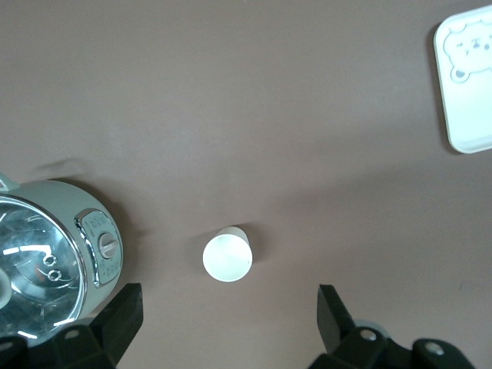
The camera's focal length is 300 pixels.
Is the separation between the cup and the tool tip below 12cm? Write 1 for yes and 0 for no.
0
